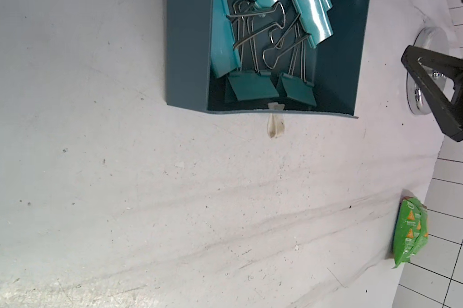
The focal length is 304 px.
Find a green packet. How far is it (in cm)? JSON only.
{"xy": [411, 233], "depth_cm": 63.2}
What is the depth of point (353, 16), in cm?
31.1
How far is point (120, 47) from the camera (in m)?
0.209
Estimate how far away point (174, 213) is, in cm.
26.5
